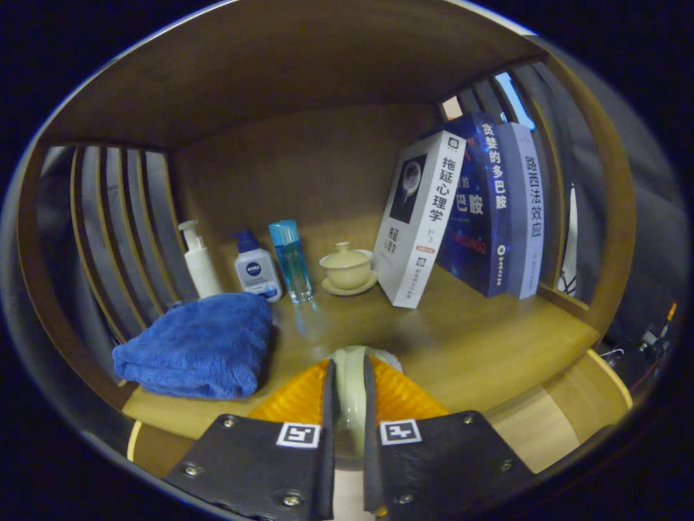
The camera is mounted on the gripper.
range to the countertop near (481,340): 7.5 inches.
the spot at pixel (358,372) vs the spot at pixel (444,215) nearer: The spot at pixel (358,372).
the spot at pixel (210,407) / the spot at pixel (222,408) distance: 0.5 inches.
